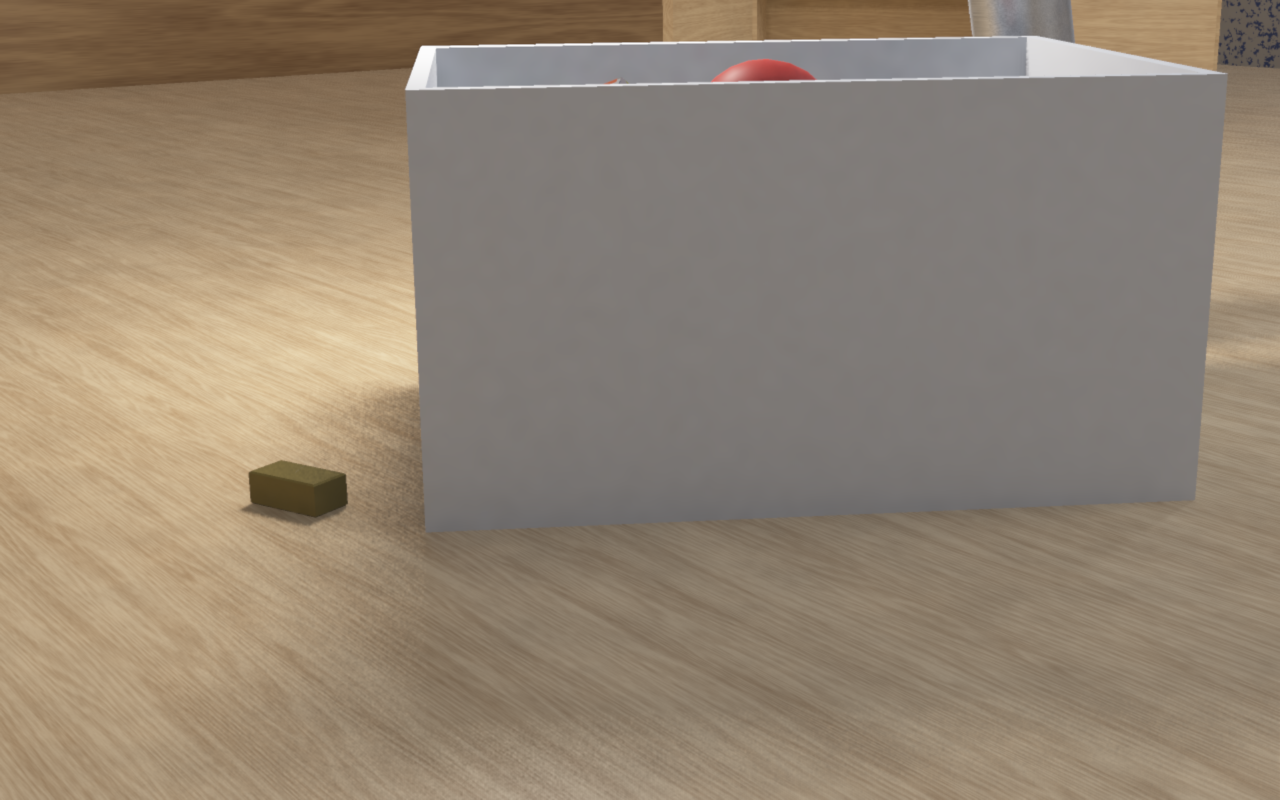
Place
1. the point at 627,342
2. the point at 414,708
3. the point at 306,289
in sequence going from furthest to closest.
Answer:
the point at 306,289
the point at 627,342
the point at 414,708

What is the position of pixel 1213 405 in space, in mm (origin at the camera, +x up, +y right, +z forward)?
(-3, 358, 1091)

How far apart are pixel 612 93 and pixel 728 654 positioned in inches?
10.87

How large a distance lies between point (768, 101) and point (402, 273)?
744 millimetres

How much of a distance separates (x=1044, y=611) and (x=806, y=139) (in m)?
0.251

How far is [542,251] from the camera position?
2.781ft

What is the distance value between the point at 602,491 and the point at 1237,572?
12.07 inches

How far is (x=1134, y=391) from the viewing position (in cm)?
89.6

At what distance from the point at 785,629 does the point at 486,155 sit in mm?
267

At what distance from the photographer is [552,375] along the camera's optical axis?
2.836 ft

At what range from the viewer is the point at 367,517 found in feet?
2.961

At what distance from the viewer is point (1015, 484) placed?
2.962 feet

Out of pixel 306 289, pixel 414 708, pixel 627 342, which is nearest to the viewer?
pixel 414 708

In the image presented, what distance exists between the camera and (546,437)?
2.862 ft

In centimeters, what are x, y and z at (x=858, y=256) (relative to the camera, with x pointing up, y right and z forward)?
(7.1, 10.8, 86.3)

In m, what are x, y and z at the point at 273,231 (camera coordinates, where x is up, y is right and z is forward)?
(0.169, -0.367, 1.750)

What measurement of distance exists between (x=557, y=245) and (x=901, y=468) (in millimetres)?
211

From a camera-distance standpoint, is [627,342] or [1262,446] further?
[1262,446]

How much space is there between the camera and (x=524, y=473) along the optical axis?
87.6 centimetres

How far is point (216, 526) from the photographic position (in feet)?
2.925

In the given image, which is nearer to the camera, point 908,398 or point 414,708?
point 414,708

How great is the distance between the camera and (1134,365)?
892 mm

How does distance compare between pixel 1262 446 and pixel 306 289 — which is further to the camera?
pixel 306 289
